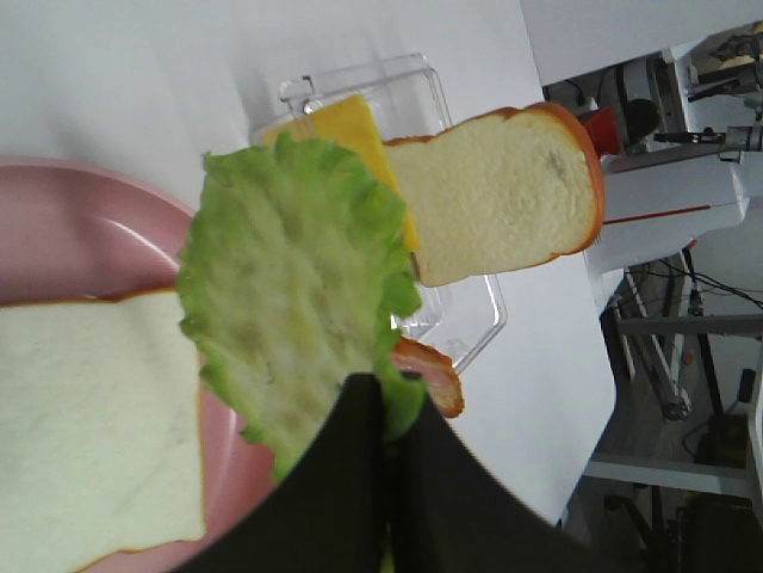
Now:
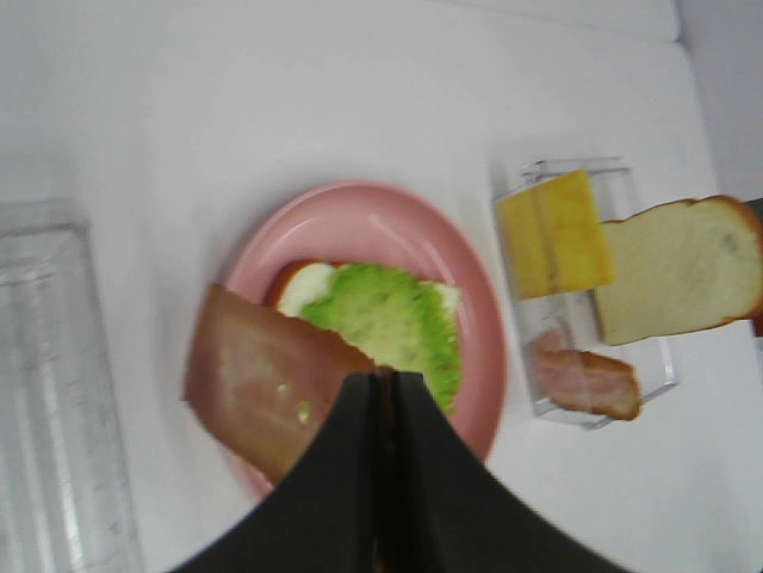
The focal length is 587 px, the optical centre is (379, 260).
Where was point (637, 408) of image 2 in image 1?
[460, 404]
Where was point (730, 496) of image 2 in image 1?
[560, 400]
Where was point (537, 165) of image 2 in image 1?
[303, 81]
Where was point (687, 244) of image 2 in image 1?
[506, 166]
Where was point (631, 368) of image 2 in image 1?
[447, 360]
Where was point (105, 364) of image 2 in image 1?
out of view
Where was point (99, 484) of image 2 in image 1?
out of view
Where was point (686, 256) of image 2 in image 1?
[505, 181]
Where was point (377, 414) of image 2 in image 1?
on the gripper
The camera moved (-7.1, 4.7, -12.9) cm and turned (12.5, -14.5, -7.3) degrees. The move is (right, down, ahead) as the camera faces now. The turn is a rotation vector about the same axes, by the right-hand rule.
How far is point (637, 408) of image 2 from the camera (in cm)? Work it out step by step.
In image 1: (460, 404)
Lens distortion: small
Without the rotation = (460, 404) rotated by (-12.5, 14.5, 7.3) degrees = (604, 588)
Shift in y = 588 - 408 = 180 px
Pixels from centre = 588 - 260 = 328 px
Depth = (focal length * move down - pixels from centre * move ahead) / shift = (587 * 4.7 - 328 * (-12.9)) / 180 = (2758.9 - (-4231.2)) / 180 = 6990.1 / 180 = 38.8 cm
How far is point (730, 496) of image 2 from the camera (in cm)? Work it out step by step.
In image 1: (560, 400)
Lens distortion: small
Without the rotation = (560, 400) rotated by (-12.5, 14.5, 7.3) degrees = (734, 612)
Shift in y = 612 - 496 = 116 px
Pixels from centre = 612 - 260 = 352 px
Depth = (focal length * move down - pixels from centre * move ahead) / shift = (587 * 4.7 - 352 * (-12.9)) / 116 = (2758.9 - (-4540.8)) / 116 = 7299.7 / 116 = 62.9 cm
